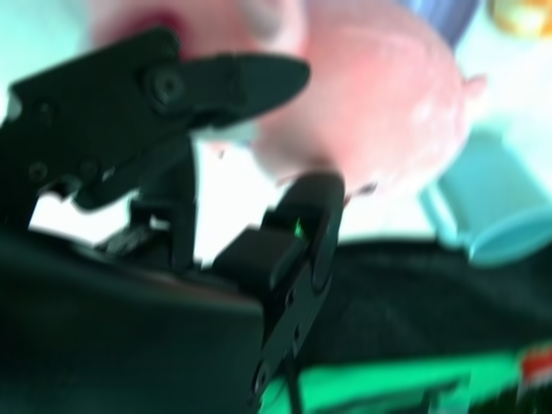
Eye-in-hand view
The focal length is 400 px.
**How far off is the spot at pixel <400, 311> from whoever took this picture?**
75.5 cm

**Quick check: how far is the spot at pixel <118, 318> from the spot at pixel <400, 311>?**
76.2 cm

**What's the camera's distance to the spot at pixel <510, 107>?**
33.7 cm

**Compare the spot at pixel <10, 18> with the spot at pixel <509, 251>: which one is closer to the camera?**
the spot at pixel <10, 18>

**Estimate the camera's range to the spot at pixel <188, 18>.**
11.3 cm

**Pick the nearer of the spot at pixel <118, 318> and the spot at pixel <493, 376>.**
the spot at pixel <118, 318>

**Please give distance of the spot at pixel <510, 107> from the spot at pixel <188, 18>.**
31.9 cm

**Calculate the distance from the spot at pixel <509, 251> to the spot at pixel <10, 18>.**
40.2 cm

